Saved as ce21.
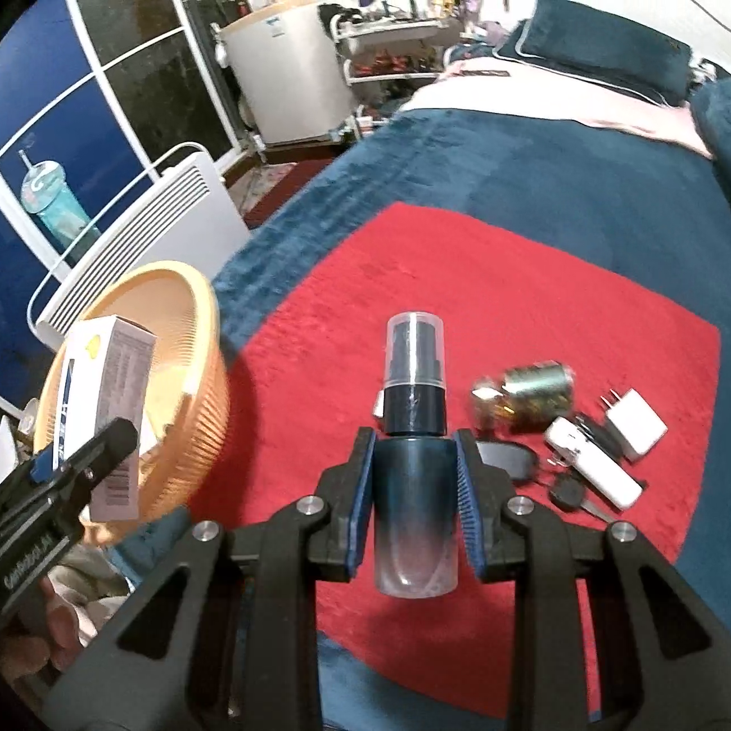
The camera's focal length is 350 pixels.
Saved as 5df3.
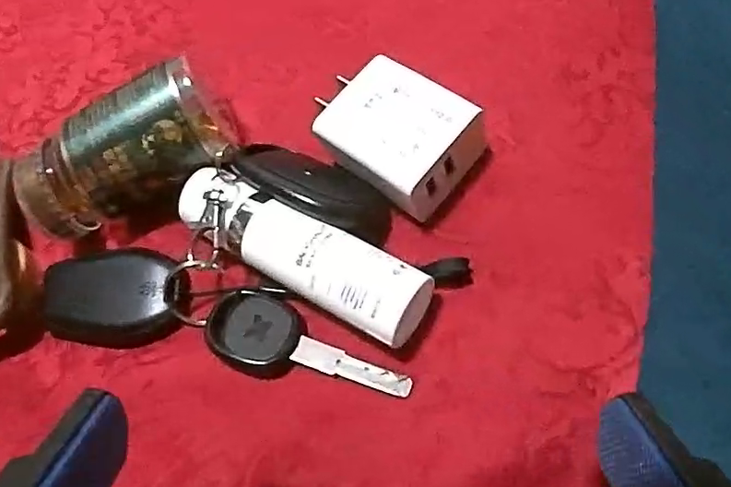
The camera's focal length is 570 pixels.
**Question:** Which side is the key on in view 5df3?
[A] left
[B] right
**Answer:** [A]

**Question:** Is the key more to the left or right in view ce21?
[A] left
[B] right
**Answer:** [B]

